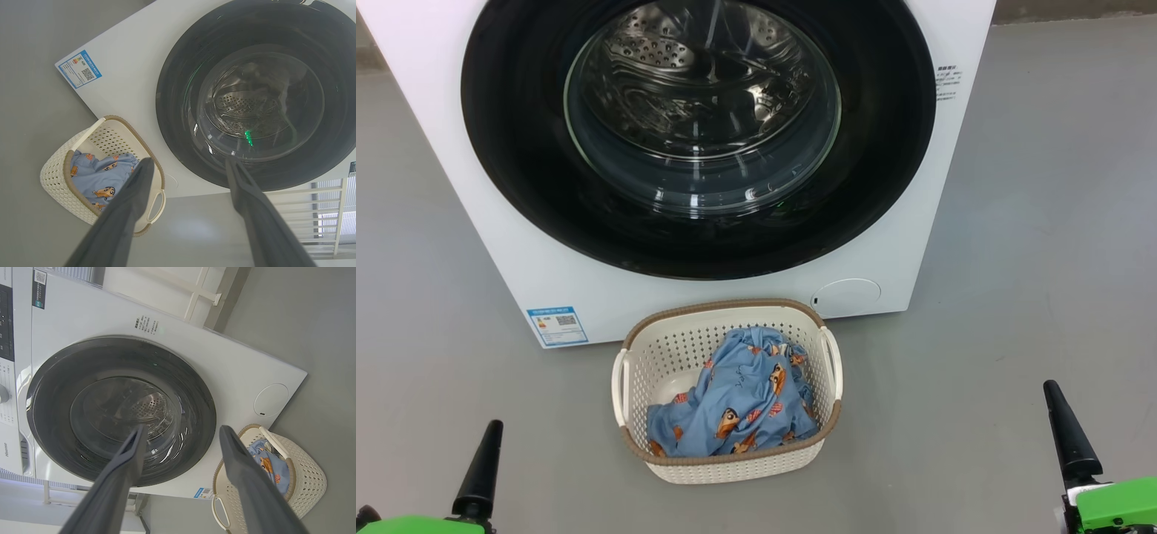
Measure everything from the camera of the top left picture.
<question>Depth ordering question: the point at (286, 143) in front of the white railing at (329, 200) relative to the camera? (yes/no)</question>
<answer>Yes.</answer>
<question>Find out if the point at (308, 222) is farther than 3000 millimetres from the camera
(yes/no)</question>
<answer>No.</answer>
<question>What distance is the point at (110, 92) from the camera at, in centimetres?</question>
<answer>48.6 centimetres.</answer>
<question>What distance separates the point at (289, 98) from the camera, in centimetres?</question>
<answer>42.5 centimetres.</answer>
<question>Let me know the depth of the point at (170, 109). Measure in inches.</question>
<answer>17.2 inches.</answer>
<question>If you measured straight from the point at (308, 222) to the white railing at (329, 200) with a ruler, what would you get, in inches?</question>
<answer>16.5 inches.</answer>
